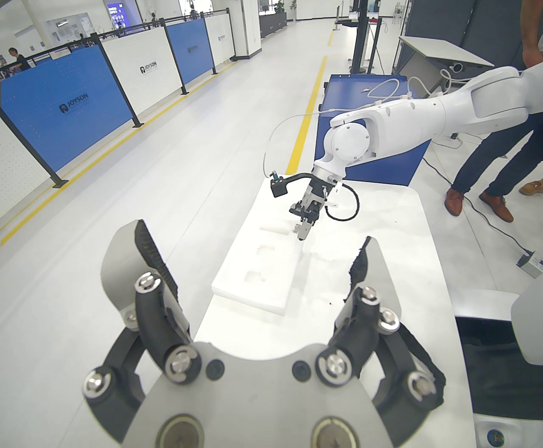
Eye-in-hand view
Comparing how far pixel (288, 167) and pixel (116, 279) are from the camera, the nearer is pixel (116, 279).
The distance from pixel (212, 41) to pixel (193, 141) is twelve feet.
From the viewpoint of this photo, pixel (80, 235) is five feet away.
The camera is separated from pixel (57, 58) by six feet.
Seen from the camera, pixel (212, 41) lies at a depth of fourteen feet.
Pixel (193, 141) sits eight feet from the camera.
